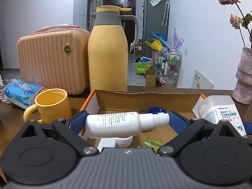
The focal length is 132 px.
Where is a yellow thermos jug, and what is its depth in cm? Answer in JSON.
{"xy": [108, 50], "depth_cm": 38.5}
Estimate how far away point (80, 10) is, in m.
2.567
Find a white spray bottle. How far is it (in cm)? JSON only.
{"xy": [118, 123], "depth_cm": 13.0}
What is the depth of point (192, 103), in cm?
37.2
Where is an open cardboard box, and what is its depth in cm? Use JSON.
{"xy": [146, 101], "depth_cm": 37.3}
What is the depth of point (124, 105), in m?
0.380
